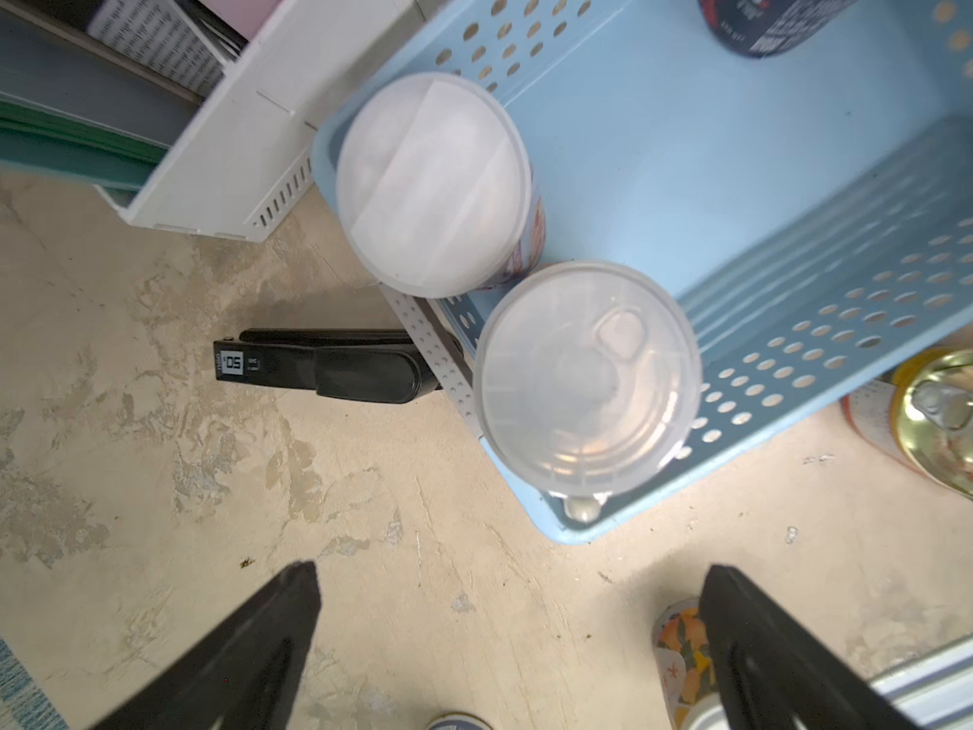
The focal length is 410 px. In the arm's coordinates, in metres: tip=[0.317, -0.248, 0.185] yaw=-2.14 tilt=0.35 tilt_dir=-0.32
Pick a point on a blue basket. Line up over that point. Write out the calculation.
Blue basket: at (810, 186)
Going straight down, the gripper lands at: (540, 402)
Error right in the picture ≈ 0.150 m
Error up in the picture ≈ 0.118 m
Picture right, in the arm's axes = (cos(yaw), sin(yaw)) = (cos(-2.14), sin(-2.14)) = (-0.539, -0.842)
Picture up, in the arm's axes = (-sin(yaw), cos(yaw)) = (0.842, -0.539)
Move = error right · picture right + error up · picture up = 0.150 · (-0.539, -0.842) + 0.118 · (0.842, -0.539) = (0.019, -0.190) m
Goal = tip + move = (0.317, -0.248) + (0.019, -0.190) = (0.336, -0.438) m
Distance to move = √(0.019² + (-0.190)²) = 0.191 m
Lined up already (within 0.02 m)? 0.191 ≥ 0.02, so no
